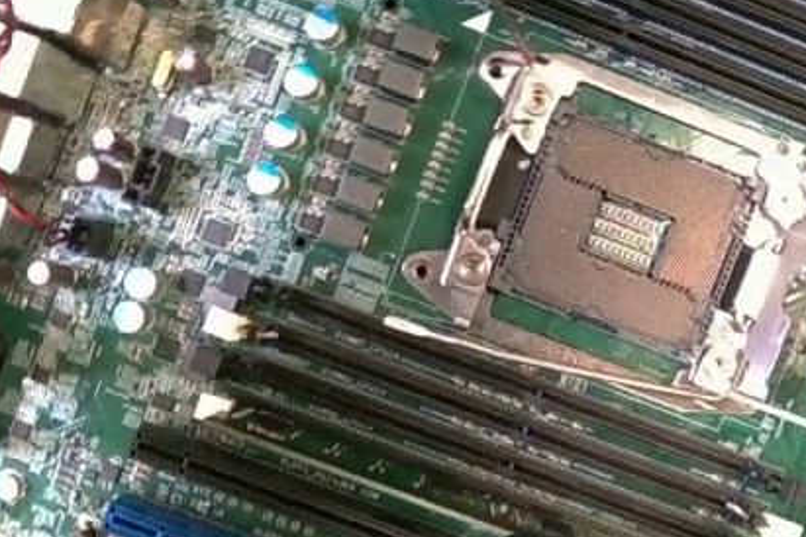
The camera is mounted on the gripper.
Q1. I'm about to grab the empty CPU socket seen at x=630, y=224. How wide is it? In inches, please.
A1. 2.3

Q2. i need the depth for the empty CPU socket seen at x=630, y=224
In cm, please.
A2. 20.4

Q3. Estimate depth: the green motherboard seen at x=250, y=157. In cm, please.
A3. 20.2

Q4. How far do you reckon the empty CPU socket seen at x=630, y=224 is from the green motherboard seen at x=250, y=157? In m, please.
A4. 0.102

